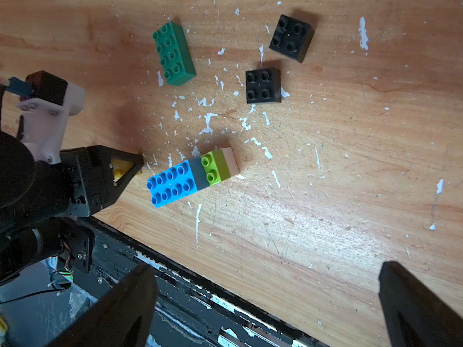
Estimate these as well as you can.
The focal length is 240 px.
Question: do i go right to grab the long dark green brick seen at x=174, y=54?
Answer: No

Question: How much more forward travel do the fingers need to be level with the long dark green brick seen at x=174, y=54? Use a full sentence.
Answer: Ignoring sideways offset, the long dark green brick seen at x=174, y=54 is ahead of the fingertips along the gripper's pointing direction by 23.2 cm.

